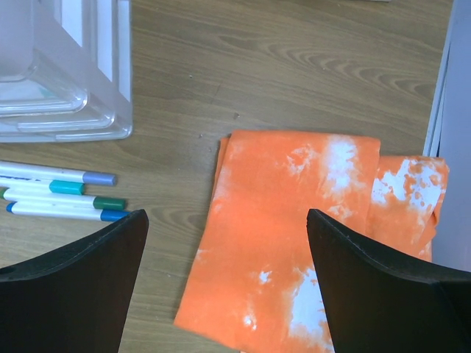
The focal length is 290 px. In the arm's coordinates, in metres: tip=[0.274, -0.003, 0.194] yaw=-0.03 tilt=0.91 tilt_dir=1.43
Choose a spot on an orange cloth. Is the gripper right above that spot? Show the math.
Orange cloth: pixel (252, 299)
Going straight down, the gripper lands at: (212, 201)
Offset right in the image ~ 0.043 m
Offset up in the image ~ -0.109 m
Image right, in the arm's axes = (cos(yaw), sin(yaw)) = (cos(-0.03), sin(-0.03)) = (1.000, -0.030)
Image up, in the arm's axes = (-sin(yaw), cos(yaw)) = (0.030, 1.000)
Move = offset right * image right + offset up * image up = 0.043 * (1.000, -0.030) + (-0.109) * (0.030, 1.000) = (0.040, -0.110) m
New position = tip + move = (0.274, -0.003) + (0.040, -0.110) = (0.314, -0.113) m
Distance to move = sqrt(0.040**2 + (-0.110)**2) = 0.117 m
Lined up (within 0.02 m)? 0.117 >= 0.02, so no
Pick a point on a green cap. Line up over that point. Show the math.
Green cap: pixel (100, 202)
Going straight down, the gripper lands at: (212, 201)
Offset right in the image ~ -0.117 m
Offset up in the image ~ -0.001 m
Image right, in the arm's axes = (cos(yaw), sin(yaw)) = (cos(-0.03), sin(-0.03)) = (1.000, -0.030)
Image up, in the arm's axes = (-sin(yaw), cos(yaw)) = (0.030, 1.000)
Move = offset right * image right + offset up * image up = -0.117 * (1.000, -0.030) + (-0.001) * (0.030, 1.000) = (-0.117, 0.003) m
New position = tip + move = (0.274, -0.003) + (-0.117, 0.003) = (0.157, 0.000) m
Distance to move = sqrt((-0.117)**2 + 0.003**2) = 0.117 m
Lined up already (within 0.02 m)? 0.117 >= 0.02, so no
